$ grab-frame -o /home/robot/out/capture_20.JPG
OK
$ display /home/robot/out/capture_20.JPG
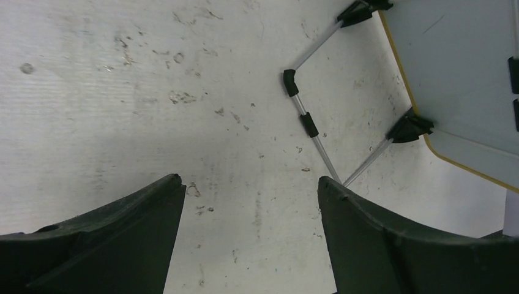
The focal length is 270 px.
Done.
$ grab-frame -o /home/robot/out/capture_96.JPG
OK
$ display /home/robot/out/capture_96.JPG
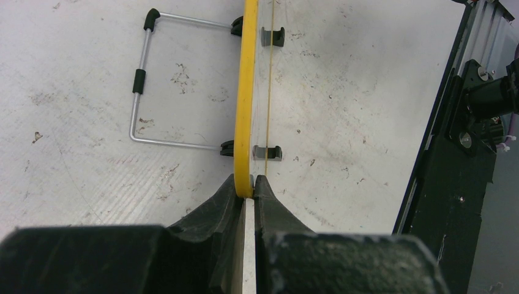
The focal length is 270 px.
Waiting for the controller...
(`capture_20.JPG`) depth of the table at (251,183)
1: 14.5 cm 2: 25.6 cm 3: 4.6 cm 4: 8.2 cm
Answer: 2
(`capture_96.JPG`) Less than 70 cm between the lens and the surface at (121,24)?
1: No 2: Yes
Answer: 2
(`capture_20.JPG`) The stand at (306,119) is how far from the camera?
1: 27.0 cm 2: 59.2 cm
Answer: 1
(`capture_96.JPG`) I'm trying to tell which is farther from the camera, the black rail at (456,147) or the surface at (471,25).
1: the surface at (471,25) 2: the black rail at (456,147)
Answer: 1
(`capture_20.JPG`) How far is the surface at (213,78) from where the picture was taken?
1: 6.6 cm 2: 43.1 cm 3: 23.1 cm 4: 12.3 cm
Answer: 3
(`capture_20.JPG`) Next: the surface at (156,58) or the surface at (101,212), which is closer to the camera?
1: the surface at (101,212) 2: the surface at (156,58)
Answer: 1
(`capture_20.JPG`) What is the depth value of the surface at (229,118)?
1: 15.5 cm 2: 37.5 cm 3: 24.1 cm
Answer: 3
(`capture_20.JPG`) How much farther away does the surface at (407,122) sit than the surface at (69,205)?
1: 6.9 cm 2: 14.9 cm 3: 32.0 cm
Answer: 2
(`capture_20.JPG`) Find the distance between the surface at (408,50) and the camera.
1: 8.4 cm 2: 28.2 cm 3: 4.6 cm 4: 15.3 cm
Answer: 2
